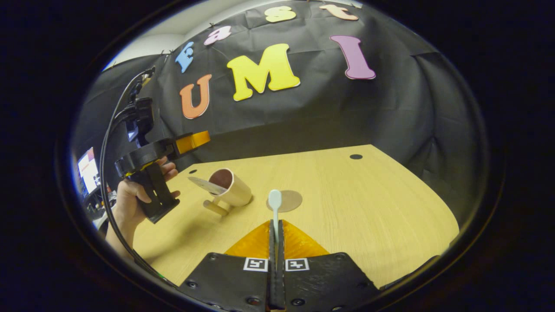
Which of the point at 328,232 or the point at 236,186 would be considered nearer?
the point at 328,232

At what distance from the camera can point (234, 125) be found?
68.7 centimetres

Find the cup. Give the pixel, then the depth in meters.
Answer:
(230, 190), 0.268 meters

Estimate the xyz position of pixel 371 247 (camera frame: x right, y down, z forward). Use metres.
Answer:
(0.137, 0.146, 0.128)

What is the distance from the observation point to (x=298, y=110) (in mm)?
582

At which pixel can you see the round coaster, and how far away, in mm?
(288, 200), 301 mm

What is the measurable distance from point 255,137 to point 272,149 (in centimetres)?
11.4

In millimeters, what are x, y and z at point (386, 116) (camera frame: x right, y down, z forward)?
(513, -237, 477)

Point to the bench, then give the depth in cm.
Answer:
[368, 208], 21.3 cm

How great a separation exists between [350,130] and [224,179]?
0.561 meters

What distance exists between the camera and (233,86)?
2.037ft

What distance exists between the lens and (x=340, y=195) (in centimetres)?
27.7

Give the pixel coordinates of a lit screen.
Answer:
(89,169)

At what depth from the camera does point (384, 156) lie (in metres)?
0.412

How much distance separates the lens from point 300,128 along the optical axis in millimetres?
615

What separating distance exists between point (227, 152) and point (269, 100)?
0.395 metres

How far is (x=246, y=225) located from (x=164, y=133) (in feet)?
4.019

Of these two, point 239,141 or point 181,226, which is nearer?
point 181,226

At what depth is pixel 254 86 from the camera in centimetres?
59.5

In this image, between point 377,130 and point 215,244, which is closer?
point 215,244

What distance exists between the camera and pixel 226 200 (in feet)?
0.925

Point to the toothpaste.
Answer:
[206, 185]
